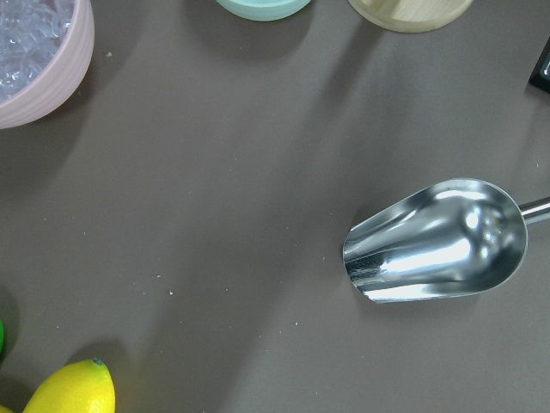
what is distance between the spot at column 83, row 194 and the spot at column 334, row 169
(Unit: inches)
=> Roughly 9.6 inches in a straight line.
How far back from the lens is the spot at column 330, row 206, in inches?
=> Depth: 14.9 inches.
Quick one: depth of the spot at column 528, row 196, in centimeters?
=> It's roughly 37.8 centimeters from the lens.
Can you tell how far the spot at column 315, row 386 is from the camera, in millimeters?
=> Maybe 352 millimeters.
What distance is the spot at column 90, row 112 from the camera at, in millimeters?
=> The camera is 396 millimeters from the spot at column 90, row 112.
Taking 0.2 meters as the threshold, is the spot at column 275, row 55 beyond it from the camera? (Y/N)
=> Y
